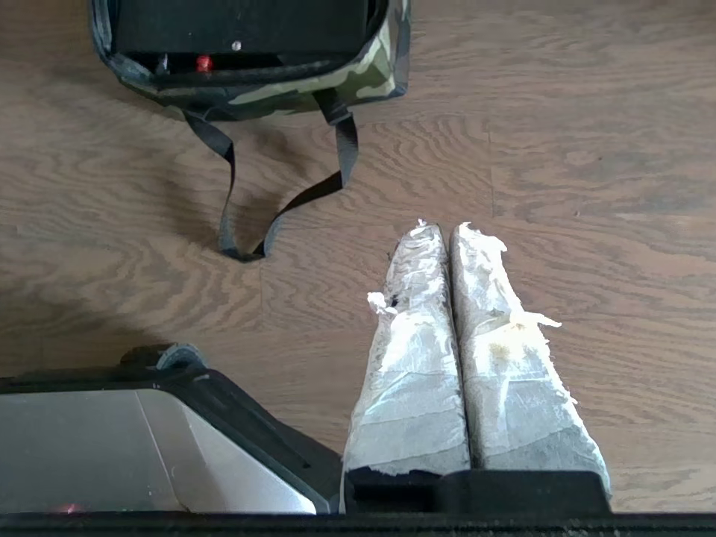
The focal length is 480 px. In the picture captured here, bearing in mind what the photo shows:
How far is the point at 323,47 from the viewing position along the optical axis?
18.69 inches

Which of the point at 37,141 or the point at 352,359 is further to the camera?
the point at 37,141

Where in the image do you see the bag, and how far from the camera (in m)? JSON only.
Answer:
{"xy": [365, 79], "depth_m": 0.510}

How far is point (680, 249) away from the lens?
1.800ft

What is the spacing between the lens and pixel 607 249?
564 millimetres

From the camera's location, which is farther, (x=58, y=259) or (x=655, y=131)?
(x=58, y=259)

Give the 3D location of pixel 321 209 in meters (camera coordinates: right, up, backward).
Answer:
(-0.045, 0.075, -0.628)

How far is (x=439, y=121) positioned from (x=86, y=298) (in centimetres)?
52.7

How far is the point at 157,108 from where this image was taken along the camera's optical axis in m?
0.671

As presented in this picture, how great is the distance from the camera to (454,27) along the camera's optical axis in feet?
1.971

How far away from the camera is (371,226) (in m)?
0.617

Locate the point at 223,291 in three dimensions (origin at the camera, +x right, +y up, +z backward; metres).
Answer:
(-0.174, -0.030, -0.652)

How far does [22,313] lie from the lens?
705mm

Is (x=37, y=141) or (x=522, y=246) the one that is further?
(x=37, y=141)

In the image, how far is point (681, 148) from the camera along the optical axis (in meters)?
0.549

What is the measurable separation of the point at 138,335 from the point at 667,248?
27.05 inches

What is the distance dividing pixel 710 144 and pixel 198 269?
0.662m

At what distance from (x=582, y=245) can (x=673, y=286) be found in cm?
12.1
